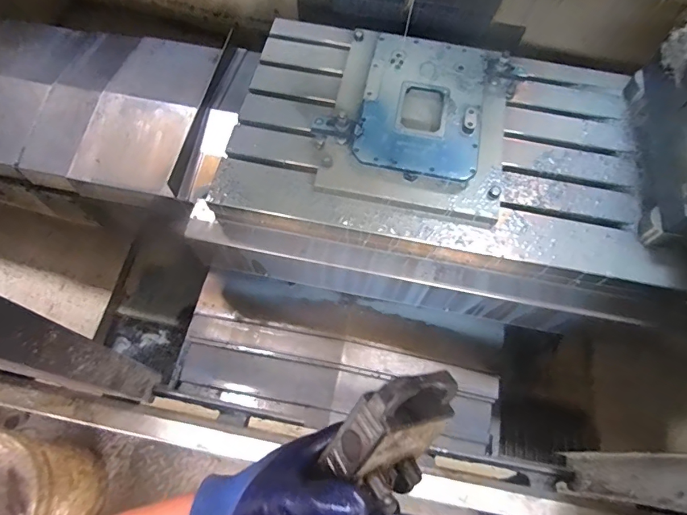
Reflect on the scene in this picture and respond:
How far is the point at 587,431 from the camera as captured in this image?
125.3 centimetres

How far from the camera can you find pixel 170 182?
104.1 centimetres

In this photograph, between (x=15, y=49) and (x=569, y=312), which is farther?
(x=15, y=49)

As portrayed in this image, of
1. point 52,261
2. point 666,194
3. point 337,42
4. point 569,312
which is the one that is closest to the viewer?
point 666,194

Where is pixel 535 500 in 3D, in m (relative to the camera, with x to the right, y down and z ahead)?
(0.346, 0.439, 0.780)

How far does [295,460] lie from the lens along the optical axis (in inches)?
12.98

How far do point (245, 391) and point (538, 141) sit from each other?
932mm

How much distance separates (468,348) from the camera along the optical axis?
3.762 ft

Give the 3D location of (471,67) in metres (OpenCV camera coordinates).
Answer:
(0.298, -0.442, 1.004)

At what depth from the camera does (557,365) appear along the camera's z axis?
1.33 m

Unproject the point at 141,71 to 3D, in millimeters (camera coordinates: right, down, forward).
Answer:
(-555, -509, 1186)

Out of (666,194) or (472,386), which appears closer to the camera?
(666,194)

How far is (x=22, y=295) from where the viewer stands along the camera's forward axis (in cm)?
131.8

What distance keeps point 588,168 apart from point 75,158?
1.23 meters

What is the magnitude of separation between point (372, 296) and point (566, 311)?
0.45m

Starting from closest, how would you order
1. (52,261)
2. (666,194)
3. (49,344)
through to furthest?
(49,344) → (666,194) → (52,261)

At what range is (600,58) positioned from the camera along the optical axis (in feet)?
5.06

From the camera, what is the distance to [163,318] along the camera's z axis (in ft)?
4.67

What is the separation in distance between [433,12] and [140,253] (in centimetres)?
128.6

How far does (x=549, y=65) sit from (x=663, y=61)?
0.23 m

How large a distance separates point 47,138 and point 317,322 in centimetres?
85.4

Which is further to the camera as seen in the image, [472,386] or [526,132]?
[472,386]

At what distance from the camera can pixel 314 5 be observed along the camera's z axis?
1615 millimetres
